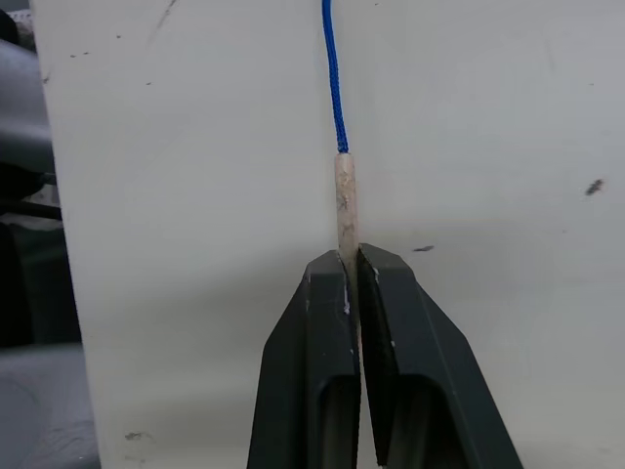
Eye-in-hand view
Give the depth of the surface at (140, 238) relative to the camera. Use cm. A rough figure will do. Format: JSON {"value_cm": 11}
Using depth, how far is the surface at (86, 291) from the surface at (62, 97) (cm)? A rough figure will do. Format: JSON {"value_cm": 6}
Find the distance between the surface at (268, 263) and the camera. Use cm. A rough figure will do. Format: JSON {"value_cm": 11}
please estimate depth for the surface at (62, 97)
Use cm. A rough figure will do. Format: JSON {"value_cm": 12}
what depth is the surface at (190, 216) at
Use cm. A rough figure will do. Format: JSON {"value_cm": 11}
